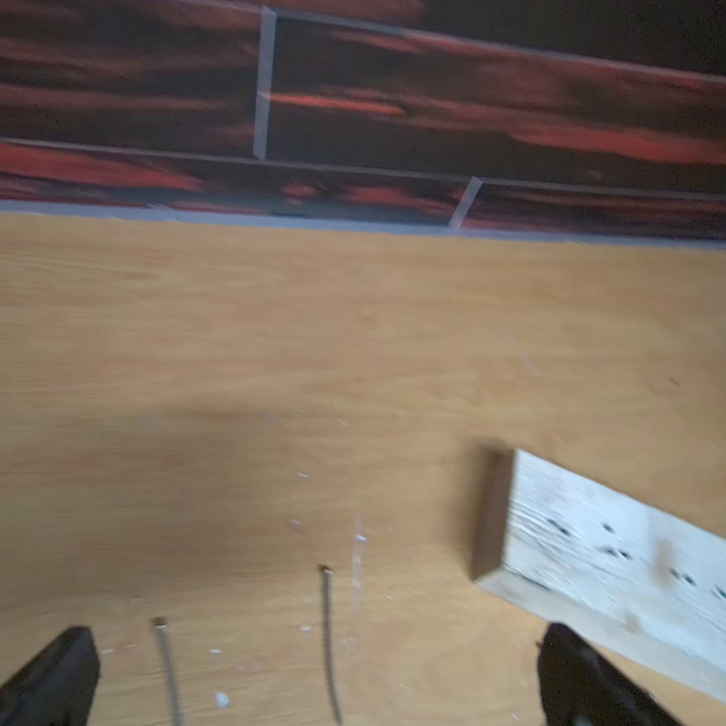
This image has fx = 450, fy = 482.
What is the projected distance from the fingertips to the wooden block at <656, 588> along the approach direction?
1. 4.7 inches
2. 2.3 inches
1. 4.7 inches
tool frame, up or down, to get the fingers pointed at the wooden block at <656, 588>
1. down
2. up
1. down
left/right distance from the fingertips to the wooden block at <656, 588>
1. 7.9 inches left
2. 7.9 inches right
2. 7.9 inches right
